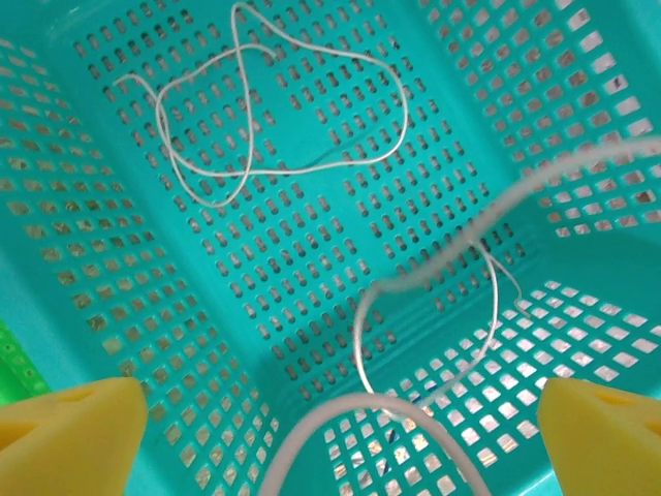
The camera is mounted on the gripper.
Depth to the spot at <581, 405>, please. Maybe 7.8 centimeters.
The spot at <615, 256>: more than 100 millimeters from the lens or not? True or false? true
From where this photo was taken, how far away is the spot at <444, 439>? The camera is 18.2 centimeters from the spot at <444, 439>.
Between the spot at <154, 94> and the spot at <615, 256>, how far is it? Around 27.0 centimeters, point to point.
